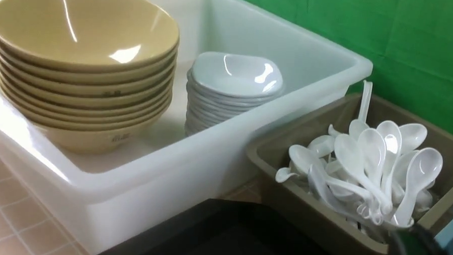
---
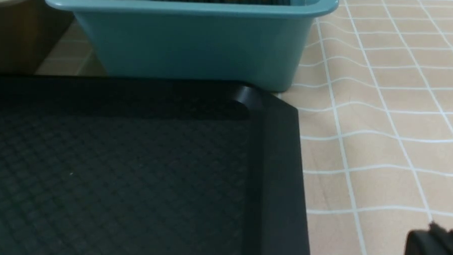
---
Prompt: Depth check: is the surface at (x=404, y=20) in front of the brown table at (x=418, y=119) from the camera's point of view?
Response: No

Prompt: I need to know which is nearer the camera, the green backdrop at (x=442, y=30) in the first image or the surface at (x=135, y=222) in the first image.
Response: The surface at (x=135, y=222) in the first image, by the look of it.

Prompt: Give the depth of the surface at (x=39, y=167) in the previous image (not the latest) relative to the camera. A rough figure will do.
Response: Approximately 0.44 m.

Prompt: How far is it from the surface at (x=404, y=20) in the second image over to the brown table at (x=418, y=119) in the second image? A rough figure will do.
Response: They're about 0.20 m apart.

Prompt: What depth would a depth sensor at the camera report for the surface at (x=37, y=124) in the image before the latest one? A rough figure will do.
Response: Looks like 0.57 m.

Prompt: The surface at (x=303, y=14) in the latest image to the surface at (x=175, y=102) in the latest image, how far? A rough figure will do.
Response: About 0.14 m apart.

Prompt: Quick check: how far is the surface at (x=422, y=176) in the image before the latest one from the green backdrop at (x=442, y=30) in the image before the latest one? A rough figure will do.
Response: About 0.21 m.

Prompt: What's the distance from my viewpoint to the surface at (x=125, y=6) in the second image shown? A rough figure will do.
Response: 0.35 m or so.

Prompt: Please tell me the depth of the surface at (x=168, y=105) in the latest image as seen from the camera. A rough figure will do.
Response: Close to 0.40 m.

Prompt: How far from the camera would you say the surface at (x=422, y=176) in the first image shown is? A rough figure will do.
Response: It's roughly 0.57 m from the lens.

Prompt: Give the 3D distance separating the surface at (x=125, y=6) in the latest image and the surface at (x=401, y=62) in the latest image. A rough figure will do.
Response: Roughly 0.27 m in a straight line.

